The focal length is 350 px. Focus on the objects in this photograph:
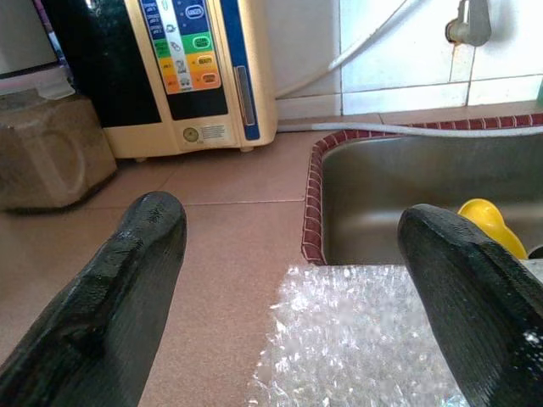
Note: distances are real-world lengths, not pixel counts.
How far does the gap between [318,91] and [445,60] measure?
0.189 m

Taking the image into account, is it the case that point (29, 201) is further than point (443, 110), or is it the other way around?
point (443, 110)

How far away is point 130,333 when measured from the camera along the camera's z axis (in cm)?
6.5

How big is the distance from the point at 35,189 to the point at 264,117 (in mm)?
262

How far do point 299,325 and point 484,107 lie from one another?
0.506 metres

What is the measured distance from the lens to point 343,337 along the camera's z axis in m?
0.158

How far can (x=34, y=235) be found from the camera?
349mm

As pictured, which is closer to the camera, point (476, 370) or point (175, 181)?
point (476, 370)

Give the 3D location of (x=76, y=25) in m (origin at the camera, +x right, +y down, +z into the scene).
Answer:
(-0.215, -0.194, 0.373)

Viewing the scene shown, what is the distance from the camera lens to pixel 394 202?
510 millimetres

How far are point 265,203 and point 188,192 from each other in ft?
0.315

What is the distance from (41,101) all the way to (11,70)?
1.55 inches

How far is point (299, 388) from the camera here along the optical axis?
14.2cm

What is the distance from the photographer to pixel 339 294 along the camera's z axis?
0.576 ft

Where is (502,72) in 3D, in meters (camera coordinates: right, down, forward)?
(0.336, -0.190, 0.500)

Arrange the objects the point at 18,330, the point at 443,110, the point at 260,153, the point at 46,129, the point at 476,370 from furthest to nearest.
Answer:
the point at 443,110 → the point at 260,153 → the point at 46,129 → the point at 18,330 → the point at 476,370

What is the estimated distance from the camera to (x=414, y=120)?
0.503 meters

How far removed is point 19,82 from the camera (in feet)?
1.087

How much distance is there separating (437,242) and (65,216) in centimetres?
39.5

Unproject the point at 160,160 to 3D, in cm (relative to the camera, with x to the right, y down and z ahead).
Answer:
(-15.5, -5.7, 47.0)

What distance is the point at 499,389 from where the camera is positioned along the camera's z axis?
0.062m

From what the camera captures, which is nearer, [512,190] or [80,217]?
[80,217]

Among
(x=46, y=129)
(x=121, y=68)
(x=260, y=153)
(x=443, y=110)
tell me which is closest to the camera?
(x=46, y=129)
